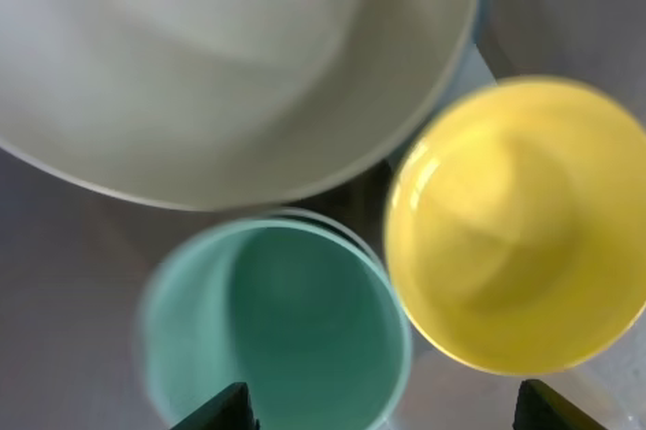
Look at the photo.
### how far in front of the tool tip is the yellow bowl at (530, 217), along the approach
Approximately 13.6 centimeters.

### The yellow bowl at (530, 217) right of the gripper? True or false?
true

